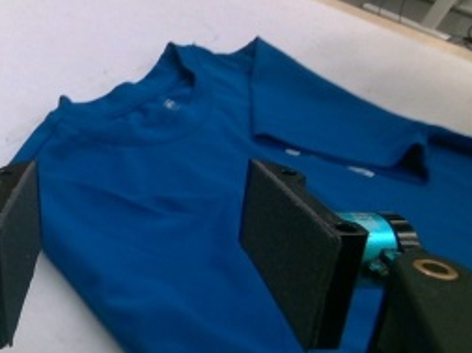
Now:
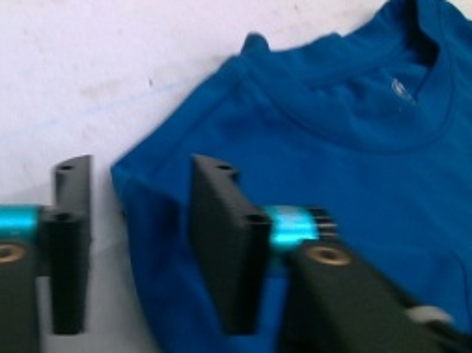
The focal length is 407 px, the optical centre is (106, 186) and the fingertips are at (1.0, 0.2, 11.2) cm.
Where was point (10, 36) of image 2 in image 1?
out of view
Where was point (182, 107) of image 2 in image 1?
[23, 148]
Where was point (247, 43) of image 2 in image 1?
[59, 102]
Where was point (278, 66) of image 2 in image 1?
[80, 110]
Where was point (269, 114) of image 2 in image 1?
[80, 139]
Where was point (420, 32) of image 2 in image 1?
[184, 68]
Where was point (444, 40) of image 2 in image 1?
[202, 68]
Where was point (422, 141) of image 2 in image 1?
[188, 130]
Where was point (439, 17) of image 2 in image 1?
[196, 56]
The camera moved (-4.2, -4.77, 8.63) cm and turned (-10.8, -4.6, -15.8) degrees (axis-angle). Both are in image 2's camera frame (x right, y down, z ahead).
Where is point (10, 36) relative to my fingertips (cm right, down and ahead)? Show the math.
Same point in image 1: out of view, so can't triangulate
Depth: about 15.1 cm
Right of the camera = (x - centre x) * depth / focal length = (10 - 106) * 15.1 / 407 = -3.6 cm
Down from the camera = (y - centre y) * depth / focal length = (36 - 186) * 15.1 / 407 = -5.6 cm
From the fingertips = (right, down, depth) - fingertips = (-3.6, -5.6, 15.1) - (1.0, 0.2, 11.2) = (-4.6, -5.8, 3.9) cm
Between the fingers? no
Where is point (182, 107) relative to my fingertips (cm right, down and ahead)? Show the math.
Same point in image 1: (23, 148)
Lens distortion: small
Without the rotation = (23, 148) rotated by (10.8, 4.6, 15.8) degrees = (78, 53)
Disparity in x = 78 - 182 = -104 px
Pixels from centre = 78 - 106 = -28 px
Depth = (focal length * move right - pixels from centre * move ahead) / disparity = (407 * (-4.2) - (-28) * 8.63) / (-104) = (-1709.4 - (-241.64)) / (-104) = -1467.76 / (-104) = 14.1 cm
Right of the camera = (x - centre x) * depth / focal length = (182 - 106) * 14.1 / 407 = 2.6 cm
Down from the camera = (y - centre y) * depth / focal length = (107 - 186) * 14.1 / 407 = -2.7 cm
From the fingertips = (right, down, depth) - fingertips = (2.6, -2.7, 14.1) - (1.0, 0.2, 11.2) = (1.6, -2.9, 2.9) cm
Between the fingers? no
